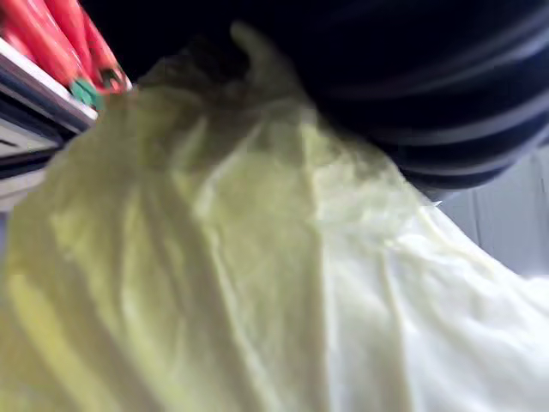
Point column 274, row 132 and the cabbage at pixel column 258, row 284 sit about 4 cm from each other.
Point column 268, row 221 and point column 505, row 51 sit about 10 cm from each other.
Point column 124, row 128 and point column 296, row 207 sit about 5 cm from each other.
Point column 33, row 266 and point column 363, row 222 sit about 8 cm from each other.
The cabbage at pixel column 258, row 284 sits 6 cm from the camera.
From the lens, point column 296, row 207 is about 6 cm away.
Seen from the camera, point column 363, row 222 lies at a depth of 7 cm.
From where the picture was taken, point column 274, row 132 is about 7 cm away.
